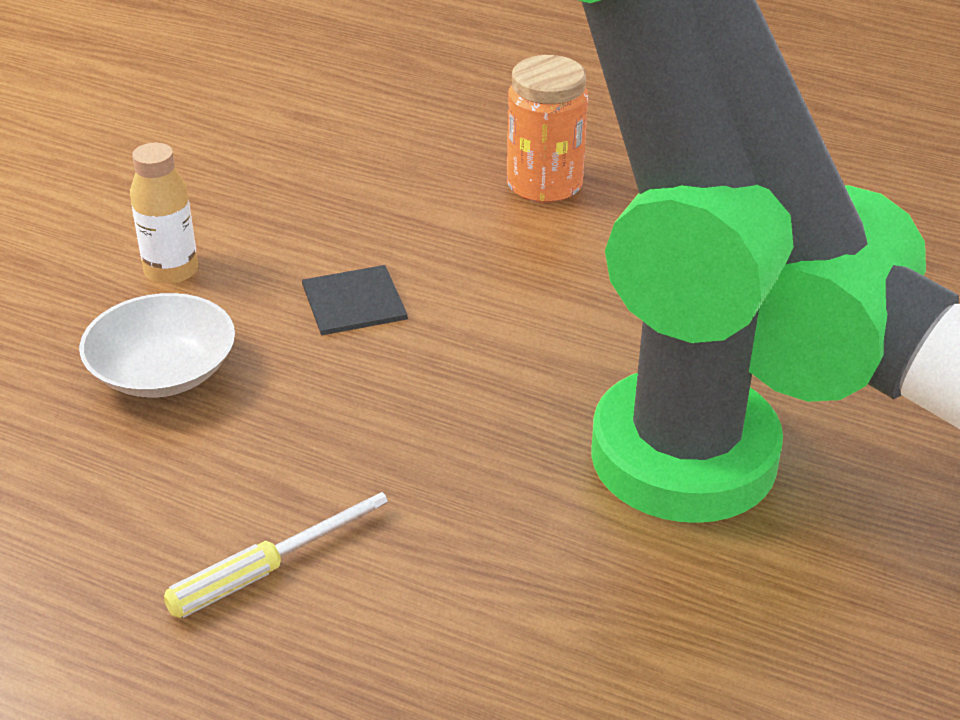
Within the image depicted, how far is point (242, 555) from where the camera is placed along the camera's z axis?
2.931 ft

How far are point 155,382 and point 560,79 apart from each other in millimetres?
411

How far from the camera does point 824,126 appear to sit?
4.391ft

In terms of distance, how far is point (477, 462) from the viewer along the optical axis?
987 mm

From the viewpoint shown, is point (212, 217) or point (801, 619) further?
point (212, 217)

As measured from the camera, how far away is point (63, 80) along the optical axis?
1397mm

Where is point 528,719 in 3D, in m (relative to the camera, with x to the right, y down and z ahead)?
(0.028, 0.206, 0.823)

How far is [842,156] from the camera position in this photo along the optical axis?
1298mm

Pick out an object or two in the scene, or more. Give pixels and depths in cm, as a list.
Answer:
- bottle (162,216): 110.3 cm
- jar (546,128): 118.2 cm

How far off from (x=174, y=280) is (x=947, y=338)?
0.60 metres

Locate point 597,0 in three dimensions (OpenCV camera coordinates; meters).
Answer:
(0.062, -0.189, 0.755)

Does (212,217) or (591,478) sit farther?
(212,217)

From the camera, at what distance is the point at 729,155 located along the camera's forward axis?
0.81 metres

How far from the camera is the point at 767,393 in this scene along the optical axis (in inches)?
41.12

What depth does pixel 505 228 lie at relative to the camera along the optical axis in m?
1.21

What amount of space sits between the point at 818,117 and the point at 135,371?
2.254ft

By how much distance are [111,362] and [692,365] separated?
0.43 m

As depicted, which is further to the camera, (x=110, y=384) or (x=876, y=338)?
(x=110, y=384)
